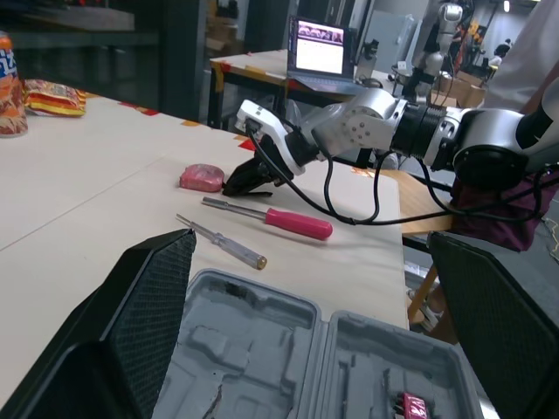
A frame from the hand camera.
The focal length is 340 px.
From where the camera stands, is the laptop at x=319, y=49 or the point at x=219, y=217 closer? point at x=219, y=217
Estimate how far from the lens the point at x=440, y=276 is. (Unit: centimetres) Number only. 9.6
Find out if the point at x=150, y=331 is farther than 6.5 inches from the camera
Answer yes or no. no
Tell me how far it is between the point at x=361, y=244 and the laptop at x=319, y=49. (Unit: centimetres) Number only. 114.3
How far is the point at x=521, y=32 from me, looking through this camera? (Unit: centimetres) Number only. 86.5
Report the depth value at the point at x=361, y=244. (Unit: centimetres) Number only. 44.2
